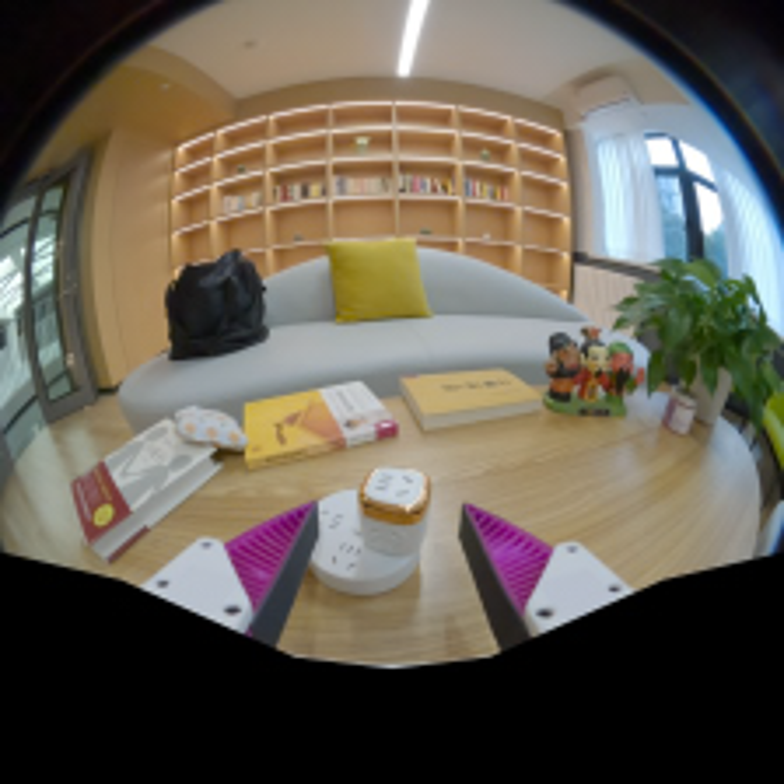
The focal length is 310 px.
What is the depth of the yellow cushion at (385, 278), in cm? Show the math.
Physical size ≈ 34.6 cm
Endpoints: (332, 282), (416, 277)
Size in the image = √((416 - 332)² + (282 - 277)²) = 84 px
Depth = focal length × physical size / size in the image = 310 × 34.6 / 84 = 127.7 cm
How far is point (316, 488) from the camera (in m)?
0.31
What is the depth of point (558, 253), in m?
2.58
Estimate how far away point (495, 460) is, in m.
0.35
